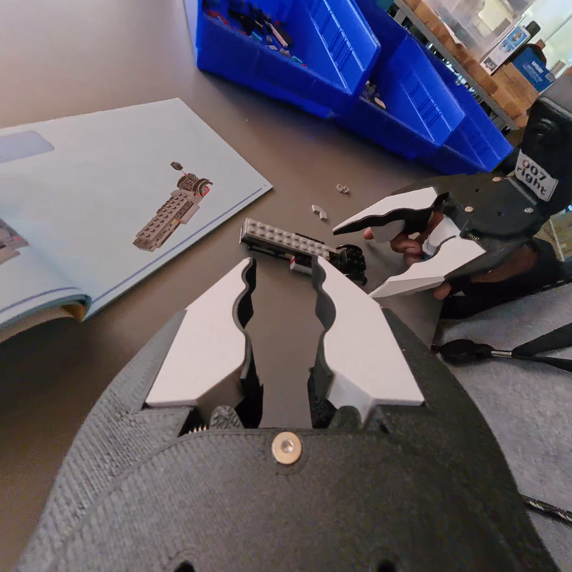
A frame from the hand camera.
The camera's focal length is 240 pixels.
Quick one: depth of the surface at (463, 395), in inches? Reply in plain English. That's 2.5 inches.
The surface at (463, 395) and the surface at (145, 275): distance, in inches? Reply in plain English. About 6.6 inches, straight-line.
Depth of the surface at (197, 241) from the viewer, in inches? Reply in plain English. Maybe 7.2 inches.
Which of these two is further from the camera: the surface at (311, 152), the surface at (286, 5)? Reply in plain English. The farther one is the surface at (286, 5).
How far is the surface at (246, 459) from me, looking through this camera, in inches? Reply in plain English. Its depth is about 1.9 inches.
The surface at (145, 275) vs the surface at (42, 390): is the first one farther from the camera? Yes.
